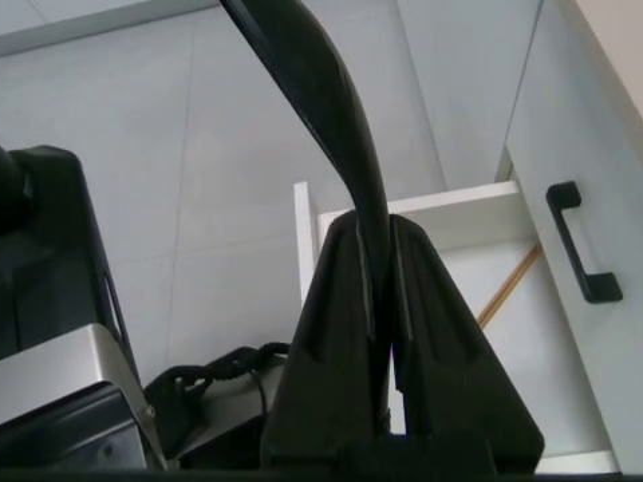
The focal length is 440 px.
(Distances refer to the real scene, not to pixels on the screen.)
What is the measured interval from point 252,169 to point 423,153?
49.9 centimetres

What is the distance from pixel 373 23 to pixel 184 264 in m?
0.969

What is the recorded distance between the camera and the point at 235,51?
1.551 m

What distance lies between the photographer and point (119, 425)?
351mm

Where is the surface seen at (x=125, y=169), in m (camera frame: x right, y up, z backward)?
(-0.635, 0.233, -1.449)

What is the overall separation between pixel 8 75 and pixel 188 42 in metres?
0.823

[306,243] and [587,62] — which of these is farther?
[306,243]

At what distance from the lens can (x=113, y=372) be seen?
342 millimetres

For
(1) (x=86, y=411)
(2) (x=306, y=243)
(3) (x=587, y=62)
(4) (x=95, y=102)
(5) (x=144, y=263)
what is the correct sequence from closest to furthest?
1. (3) (x=587, y=62)
2. (1) (x=86, y=411)
3. (2) (x=306, y=243)
4. (5) (x=144, y=263)
5. (4) (x=95, y=102)

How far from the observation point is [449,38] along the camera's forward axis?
2.188 ft

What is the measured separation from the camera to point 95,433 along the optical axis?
34.4cm

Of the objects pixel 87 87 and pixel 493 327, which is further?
pixel 87 87

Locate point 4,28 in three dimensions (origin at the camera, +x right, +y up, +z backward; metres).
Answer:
(-1.213, 0.816, -1.728)

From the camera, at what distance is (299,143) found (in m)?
1.300

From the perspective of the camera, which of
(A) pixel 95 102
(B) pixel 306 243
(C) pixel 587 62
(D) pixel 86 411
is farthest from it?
(A) pixel 95 102

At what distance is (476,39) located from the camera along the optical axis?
0.501 meters

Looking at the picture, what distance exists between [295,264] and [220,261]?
0.713ft

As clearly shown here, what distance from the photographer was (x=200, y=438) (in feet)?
2.637

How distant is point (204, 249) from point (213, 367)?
0.464 meters

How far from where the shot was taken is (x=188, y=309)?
117.3cm

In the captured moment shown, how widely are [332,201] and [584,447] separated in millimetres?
818

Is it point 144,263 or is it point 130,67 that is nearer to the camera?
point 144,263

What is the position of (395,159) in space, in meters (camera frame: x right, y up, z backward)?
(0.200, 0.219, -1.176)
